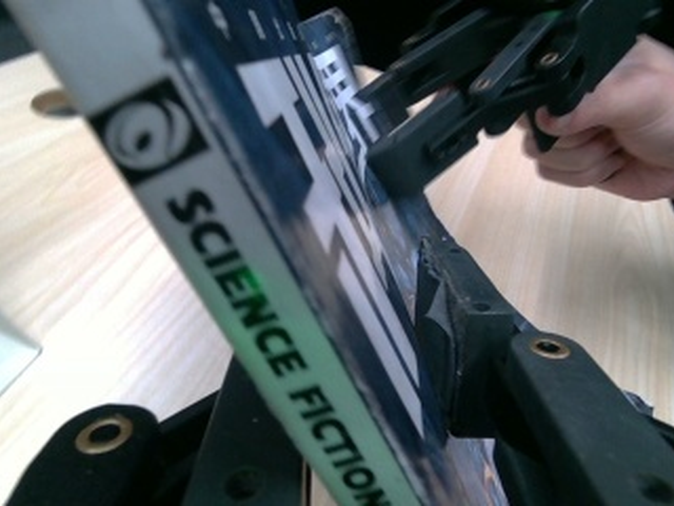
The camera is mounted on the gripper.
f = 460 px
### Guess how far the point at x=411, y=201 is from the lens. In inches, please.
6.7 in

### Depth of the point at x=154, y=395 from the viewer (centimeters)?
21.8 cm

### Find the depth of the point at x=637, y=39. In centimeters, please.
16.4 cm

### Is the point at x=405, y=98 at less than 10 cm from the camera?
Nope

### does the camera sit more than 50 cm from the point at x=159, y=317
Nope

